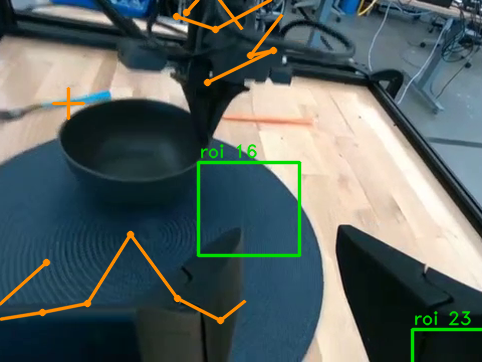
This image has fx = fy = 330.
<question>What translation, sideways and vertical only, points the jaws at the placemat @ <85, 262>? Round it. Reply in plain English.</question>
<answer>Move 7 inches left and 5 inches down to align with the placemat @ <85, 262>.</answer>
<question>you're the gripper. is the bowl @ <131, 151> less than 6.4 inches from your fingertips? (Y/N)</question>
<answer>N.</answer>
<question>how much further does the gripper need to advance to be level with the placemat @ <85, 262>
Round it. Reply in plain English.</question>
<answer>Close to 7 inches.</answer>
